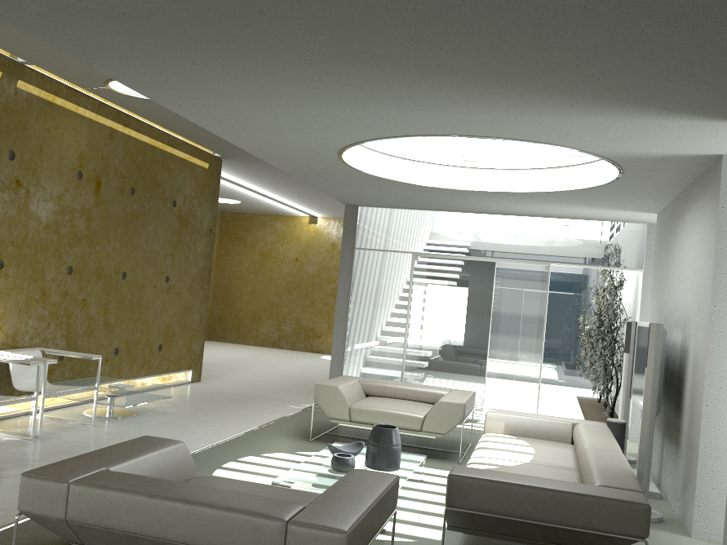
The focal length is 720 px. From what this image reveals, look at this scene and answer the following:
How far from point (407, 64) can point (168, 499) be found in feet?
7.99

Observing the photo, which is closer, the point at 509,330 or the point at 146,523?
the point at 146,523

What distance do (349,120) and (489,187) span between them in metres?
2.88

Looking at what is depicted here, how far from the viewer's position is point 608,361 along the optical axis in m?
9.88

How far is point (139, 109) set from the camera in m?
8.02

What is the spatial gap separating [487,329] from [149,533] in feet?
22.7

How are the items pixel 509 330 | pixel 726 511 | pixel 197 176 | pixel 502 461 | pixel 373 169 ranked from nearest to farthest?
1. pixel 726 511
2. pixel 502 461
3. pixel 373 169
4. pixel 509 330
5. pixel 197 176

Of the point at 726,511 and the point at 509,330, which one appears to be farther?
the point at 509,330

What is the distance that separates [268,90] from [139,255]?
189 inches

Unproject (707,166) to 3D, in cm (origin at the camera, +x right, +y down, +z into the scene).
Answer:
(262, -81, 557)

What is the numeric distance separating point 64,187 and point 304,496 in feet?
16.3

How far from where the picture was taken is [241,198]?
1537 centimetres

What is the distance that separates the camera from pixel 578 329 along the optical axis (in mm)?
14991

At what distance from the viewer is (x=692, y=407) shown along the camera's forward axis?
17.8 feet

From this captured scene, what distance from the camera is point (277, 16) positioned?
3.31 metres

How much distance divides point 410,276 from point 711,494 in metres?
5.14

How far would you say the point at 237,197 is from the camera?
15.3 m

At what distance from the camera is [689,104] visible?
408 centimetres

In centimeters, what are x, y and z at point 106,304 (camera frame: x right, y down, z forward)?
(-292, 37, 818)

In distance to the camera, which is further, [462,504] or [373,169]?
[373,169]

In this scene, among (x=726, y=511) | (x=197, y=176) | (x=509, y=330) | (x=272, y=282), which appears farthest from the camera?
(x=272, y=282)

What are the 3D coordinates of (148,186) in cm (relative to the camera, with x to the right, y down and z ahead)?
(-264, -105, 883)

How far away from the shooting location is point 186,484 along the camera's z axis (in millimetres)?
3118
